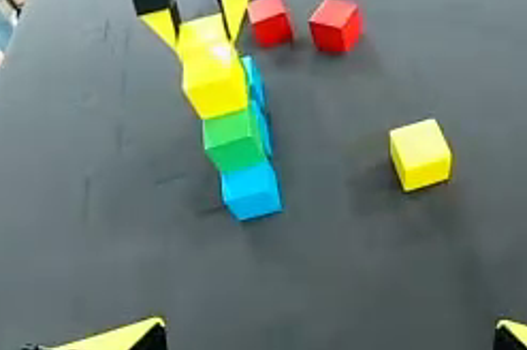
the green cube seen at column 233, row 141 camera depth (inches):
10.3
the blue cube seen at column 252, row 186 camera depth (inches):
10.8
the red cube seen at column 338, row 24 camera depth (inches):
13.4
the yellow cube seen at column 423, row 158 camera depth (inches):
10.6
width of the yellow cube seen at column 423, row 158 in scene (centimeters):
3.5
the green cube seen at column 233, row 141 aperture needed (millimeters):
35
